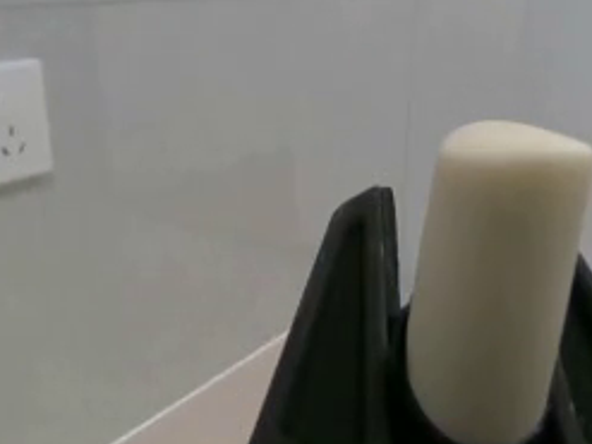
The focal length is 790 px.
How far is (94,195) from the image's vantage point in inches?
25.86

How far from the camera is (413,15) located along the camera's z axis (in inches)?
41.16

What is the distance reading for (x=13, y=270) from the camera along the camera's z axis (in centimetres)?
60.2

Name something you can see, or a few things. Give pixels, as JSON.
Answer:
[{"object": "knife", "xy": [499, 279]}]

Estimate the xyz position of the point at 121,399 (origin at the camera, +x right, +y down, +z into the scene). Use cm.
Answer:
(-16.1, 16.5, 72.8)

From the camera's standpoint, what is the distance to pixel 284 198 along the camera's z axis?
2.915 ft

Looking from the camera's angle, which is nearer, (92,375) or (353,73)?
(92,375)

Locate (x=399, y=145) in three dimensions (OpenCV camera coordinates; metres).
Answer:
(0.145, -0.107, 1.094)

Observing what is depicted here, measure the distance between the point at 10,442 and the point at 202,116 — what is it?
32.7cm

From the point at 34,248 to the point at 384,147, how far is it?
567 mm

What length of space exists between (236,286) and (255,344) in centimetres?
9.0

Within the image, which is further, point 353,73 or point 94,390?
point 353,73

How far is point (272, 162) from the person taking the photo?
85.6cm

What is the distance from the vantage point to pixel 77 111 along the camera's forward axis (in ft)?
2.05

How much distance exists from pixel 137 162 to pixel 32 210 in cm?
11.0

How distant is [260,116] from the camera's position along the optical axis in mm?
820

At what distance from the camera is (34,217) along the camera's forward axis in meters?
0.61
